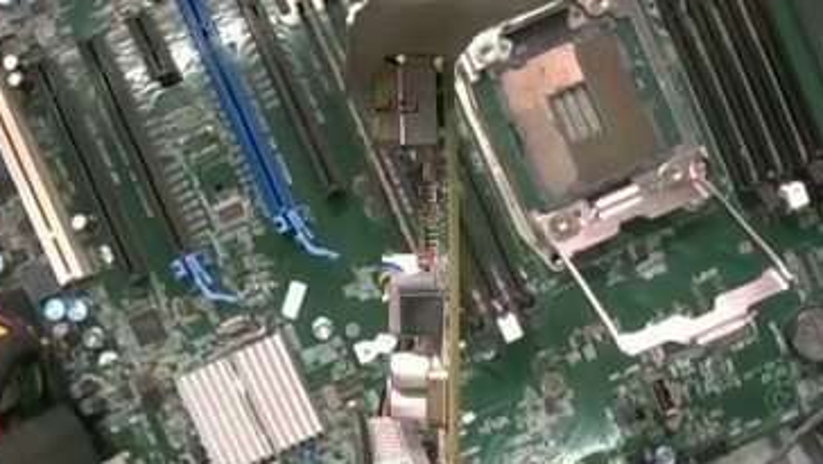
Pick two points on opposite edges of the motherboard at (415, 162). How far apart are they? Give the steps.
Actual size ≈ 30.6 cm
Edges: (39, 318), (790, 9)
Apparent size = √((790 - 39)² + (318 - 9)²) = 812 px
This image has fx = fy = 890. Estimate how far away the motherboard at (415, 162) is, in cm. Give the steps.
Distance = focal length · actual size / apparent size = 890 · 30.6 / 812 = 33.5 cm
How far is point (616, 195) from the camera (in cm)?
33.3
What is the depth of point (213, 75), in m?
0.328
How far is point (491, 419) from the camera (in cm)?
34.3
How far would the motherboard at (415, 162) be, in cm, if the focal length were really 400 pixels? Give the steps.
Distance = focal length · actual size / apparent size = 400 · 30.6 / 812 = 15.1 cm
